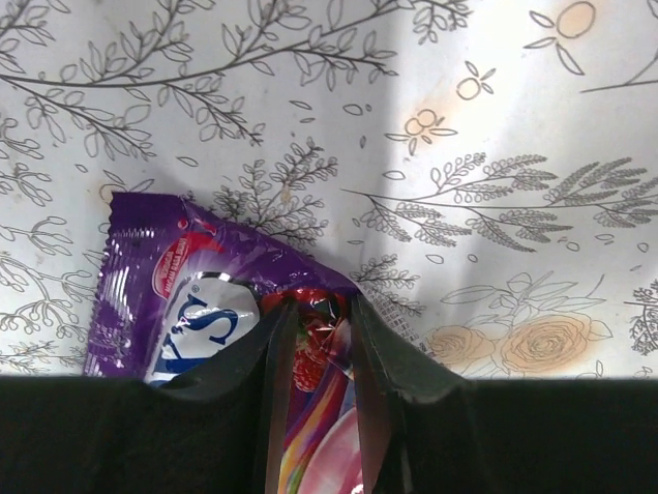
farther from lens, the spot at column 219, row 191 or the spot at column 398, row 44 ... The spot at column 219, row 191
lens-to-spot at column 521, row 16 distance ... 9.6 cm
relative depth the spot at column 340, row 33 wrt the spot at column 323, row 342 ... -5.2 cm
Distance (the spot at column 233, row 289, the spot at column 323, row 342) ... 3.9 cm
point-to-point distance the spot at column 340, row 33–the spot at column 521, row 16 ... 4.3 cm
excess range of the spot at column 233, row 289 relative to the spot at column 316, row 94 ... 3.0 cm
